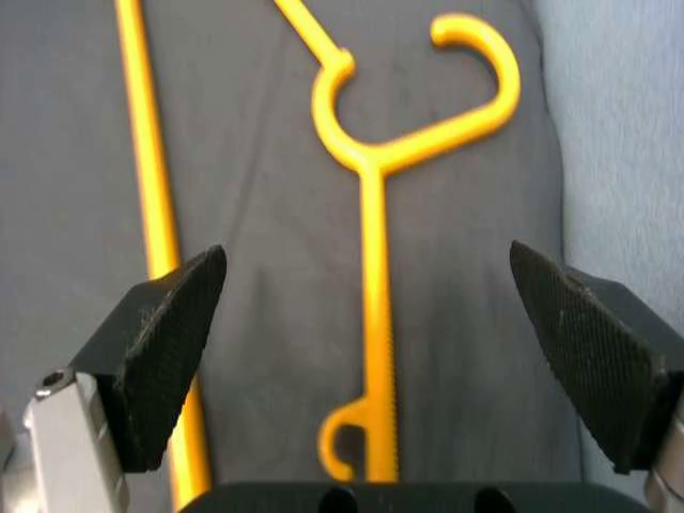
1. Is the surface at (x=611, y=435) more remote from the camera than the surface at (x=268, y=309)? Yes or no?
no
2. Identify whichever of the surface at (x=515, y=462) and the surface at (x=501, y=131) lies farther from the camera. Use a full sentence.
Between the surface at (x=515, y=462) and the surface at (x=501, y=131), the greater distance from the camera belongs to the surface at (x=501, y=131).
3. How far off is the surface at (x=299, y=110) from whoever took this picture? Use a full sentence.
Relative to the camera, the surface at (x=299, y=110) sits at a depth of 191 mm.
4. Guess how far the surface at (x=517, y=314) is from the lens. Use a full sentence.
Measured from the camera, the surface at (x=517, y=314) is 163 mm away.
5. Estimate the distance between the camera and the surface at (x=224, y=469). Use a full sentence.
The distance from the camera to the surface at (x=224, y=469) comes out to 147 mm.
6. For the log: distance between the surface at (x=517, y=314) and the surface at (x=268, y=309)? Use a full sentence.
The 3D distance between the surface at (x=517, y=314) and the surface at (x=268, y=309) comes to 117 mm.
